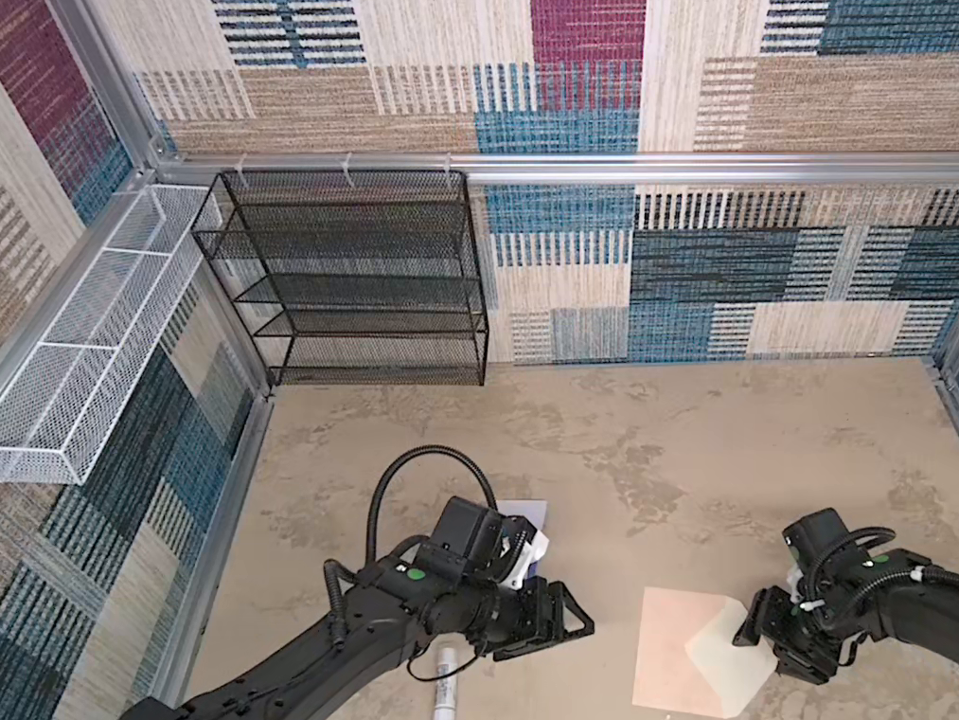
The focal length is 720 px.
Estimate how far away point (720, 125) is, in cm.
93.7
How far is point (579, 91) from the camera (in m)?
0.897
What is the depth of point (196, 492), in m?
1.062
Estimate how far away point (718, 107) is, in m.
0.918
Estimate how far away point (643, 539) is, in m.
1.023
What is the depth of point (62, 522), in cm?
79.4
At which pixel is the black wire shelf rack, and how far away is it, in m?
(339, 276), 1.117 m
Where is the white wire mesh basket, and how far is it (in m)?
(53, 420), 0.716 m
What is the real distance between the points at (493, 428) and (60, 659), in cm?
62.5
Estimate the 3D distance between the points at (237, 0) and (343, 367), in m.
0.571
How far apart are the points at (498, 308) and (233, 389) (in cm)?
45.8
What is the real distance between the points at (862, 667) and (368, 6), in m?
0.978
